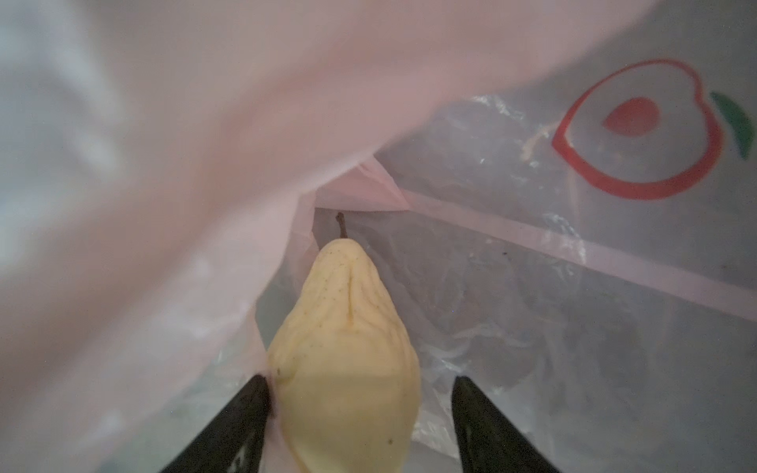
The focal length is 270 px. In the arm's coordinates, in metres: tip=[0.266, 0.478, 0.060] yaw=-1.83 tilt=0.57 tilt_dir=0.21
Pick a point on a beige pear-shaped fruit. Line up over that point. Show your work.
Beige pear-shaped fruit: at (349, 319)
Going straight down, the gripper lands at: (366, 388)
Offset right in the picture ~ -0.004 m
Offset up in the picture ~ 0.025 m
Picture right, in the arm's axes = (cos(yaw), sin(yaw)) = (cos(-1.83), sin(-1.83)) = (-0.256, -0.967)
Picture up, in the arm's axes = (-sin(yaw), cos(yaw)) = (0.967, -0.256)
Move = offset right * picture right + offset up * picture up = -0.004 * (-0.256, -0.967) + 0.025 * (0.967, -0.256) = (0.025, -0.003) m
Goal = tip + move = (0.266, 0.478) + (0.025, -0.003) = (0.291, 0.475) m
Length of the move = sqrt(0.025**2 + (-0.003)**2) = 0.025 m
Already lined up (within 0.02 m)? 0.025 >= 0.02, so no
